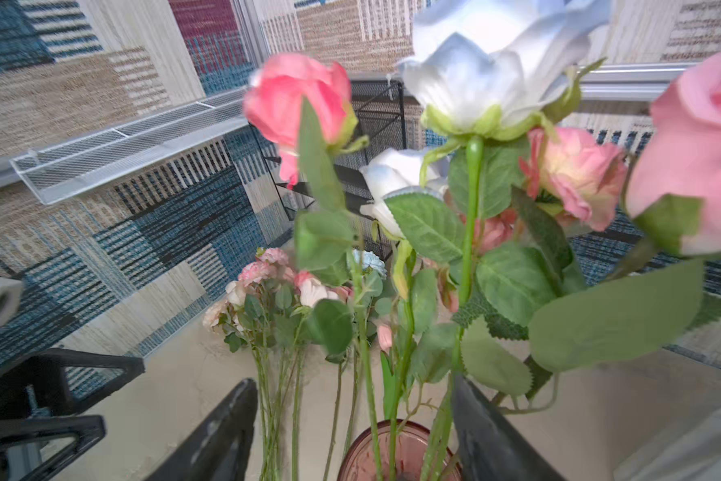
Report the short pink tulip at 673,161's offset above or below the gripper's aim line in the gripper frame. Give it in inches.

2.7 in up

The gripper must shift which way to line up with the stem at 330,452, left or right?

left

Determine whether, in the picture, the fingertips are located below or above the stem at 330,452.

above

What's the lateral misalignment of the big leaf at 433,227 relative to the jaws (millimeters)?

45 mm right

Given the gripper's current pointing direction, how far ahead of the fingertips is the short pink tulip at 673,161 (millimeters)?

31 mm

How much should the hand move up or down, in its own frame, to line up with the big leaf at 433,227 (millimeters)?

23 mm up

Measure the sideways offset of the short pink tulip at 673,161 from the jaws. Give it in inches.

4.2 in right

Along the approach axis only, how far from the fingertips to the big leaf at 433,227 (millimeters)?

84 mm

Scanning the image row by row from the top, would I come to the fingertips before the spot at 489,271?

no

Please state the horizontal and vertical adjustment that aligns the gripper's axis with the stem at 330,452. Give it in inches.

1.5 in left and 14.2 in down

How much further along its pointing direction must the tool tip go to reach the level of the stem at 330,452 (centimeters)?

17.3 cm

